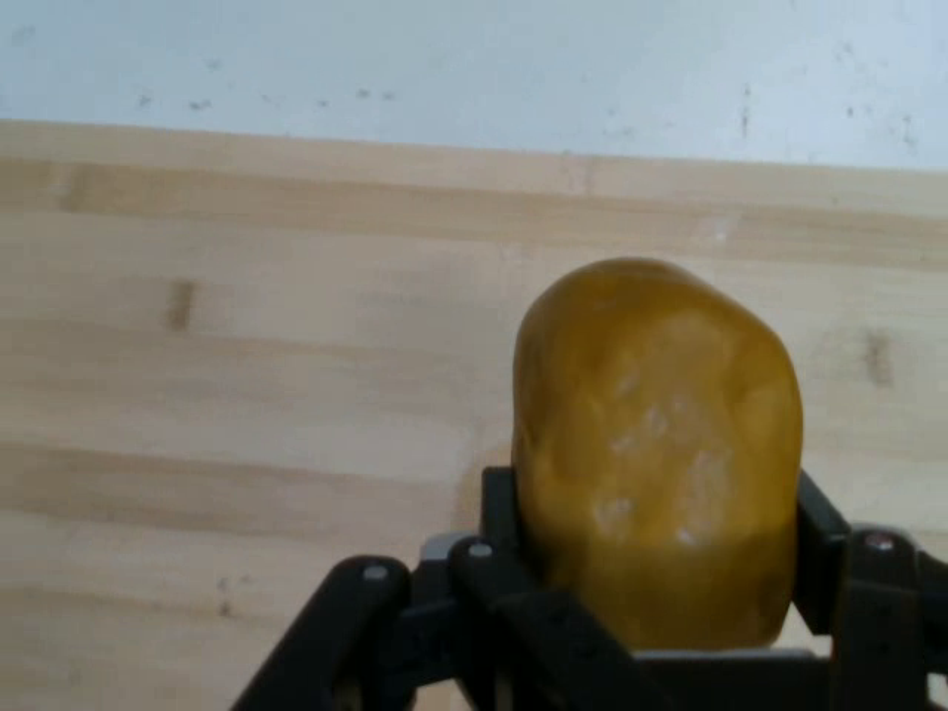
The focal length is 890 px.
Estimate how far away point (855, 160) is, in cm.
36.4
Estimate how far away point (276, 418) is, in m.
0.32
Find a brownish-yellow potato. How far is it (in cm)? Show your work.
Position in the image: (659, 411)
Edges: (513, 451), (799, 456)
Span in the image = √((799 − 513)² + (456 − 451)²) = 286 px
Real span ≈ 5.0 cm
Depth = focal length × real span / span in the image = 890 × 5.0 / 286 = 15.6 cm
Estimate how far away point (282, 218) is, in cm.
35.1
